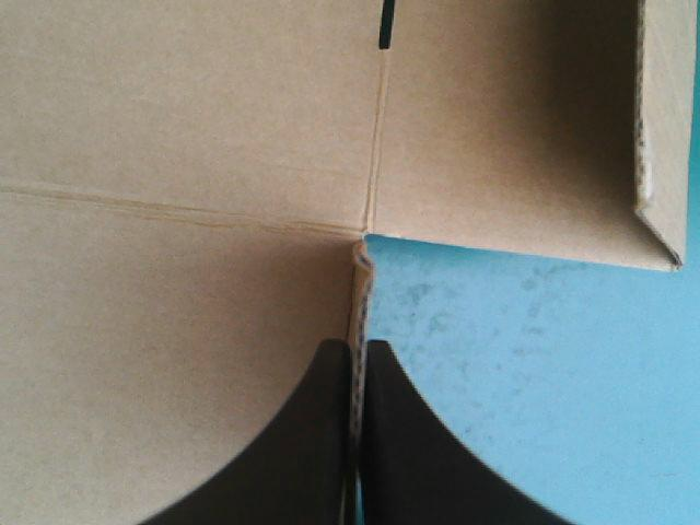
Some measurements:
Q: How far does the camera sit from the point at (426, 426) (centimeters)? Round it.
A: 8
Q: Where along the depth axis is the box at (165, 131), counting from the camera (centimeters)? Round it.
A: 18
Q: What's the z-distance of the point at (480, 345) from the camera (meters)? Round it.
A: 0.21
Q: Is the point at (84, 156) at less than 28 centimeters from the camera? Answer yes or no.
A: yes
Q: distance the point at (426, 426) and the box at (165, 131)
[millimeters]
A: 135
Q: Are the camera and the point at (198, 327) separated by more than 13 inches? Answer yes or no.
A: no
